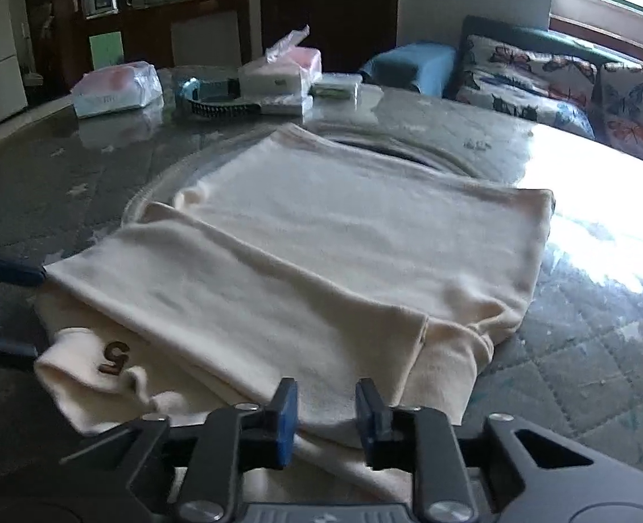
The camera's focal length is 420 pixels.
the point at (x=275, y=114) distance from lens: 49.8 centimetres
depth at the point at (x=266, y=292): 23.5 centimetres
the point at (x=512, y=304) range from camera: 22.8 centimetres
the point at (x=372, y=6) or the point at (x=634, y=365) farther away: The point at (x=372, y=6)
